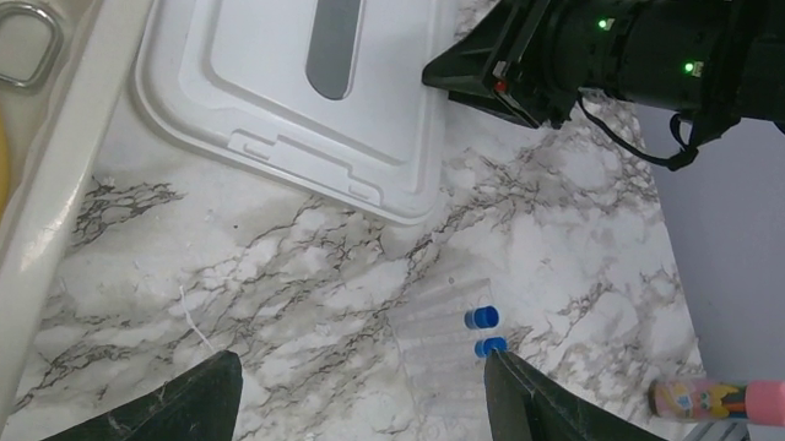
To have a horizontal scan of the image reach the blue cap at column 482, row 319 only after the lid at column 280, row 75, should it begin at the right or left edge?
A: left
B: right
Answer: A
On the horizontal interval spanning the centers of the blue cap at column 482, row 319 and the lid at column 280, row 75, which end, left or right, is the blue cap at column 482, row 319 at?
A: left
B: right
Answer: B
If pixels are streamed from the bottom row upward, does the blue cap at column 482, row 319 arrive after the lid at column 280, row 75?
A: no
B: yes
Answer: A
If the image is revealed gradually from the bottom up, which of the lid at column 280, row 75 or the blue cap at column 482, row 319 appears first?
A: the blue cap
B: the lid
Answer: A
